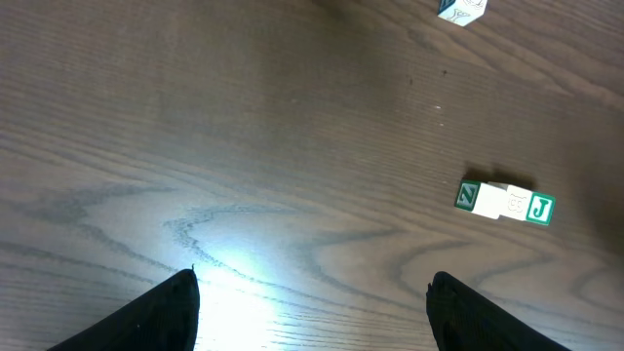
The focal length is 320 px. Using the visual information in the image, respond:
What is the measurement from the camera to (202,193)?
0.920ft

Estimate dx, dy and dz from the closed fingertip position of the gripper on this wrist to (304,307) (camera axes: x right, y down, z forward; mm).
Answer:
(-8, 94, 212)

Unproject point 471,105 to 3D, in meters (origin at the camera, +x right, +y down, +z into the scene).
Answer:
(0.162, -0.072, 0.324)

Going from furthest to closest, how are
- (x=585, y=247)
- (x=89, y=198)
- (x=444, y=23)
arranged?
(x=585, y=247) → (x=444, y=23) → (x=89, y=198)

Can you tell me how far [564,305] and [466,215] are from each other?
0.175 meters

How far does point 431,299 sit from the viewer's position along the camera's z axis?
0.095 meters

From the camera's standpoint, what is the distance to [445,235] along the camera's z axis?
1.080ft

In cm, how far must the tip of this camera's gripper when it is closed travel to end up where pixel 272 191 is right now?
20.1

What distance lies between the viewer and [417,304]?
330 millimetres

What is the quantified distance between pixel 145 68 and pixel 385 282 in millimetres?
297

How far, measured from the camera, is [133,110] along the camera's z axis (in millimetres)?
264

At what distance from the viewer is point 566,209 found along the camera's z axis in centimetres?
35.6

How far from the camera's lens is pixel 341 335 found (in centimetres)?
31.7

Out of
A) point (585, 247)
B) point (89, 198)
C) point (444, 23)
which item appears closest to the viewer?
point (89, 198)

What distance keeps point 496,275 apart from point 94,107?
16.77 inches

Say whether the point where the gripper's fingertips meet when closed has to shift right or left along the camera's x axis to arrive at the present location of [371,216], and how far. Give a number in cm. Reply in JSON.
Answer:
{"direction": "right", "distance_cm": 5.8}

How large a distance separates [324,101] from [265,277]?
6.82 inches

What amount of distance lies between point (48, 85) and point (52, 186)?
0.082 m

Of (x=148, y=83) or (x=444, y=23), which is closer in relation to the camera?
(x=148, y=83)

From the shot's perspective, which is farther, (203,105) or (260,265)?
(260,265)

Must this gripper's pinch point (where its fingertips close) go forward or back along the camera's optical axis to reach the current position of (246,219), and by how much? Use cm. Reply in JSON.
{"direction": "forward", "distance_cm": 19.5}

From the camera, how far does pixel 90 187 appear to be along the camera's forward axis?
263 millimetres

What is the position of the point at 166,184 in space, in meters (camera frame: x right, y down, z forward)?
(-0.128, 0.008, 0.274)

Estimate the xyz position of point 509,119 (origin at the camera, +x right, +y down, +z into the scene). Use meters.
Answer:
(0.207, -0.060, 0.333)

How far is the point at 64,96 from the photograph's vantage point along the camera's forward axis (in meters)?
0.254

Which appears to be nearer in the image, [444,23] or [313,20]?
[313,20]

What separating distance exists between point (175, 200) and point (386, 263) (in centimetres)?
21.0
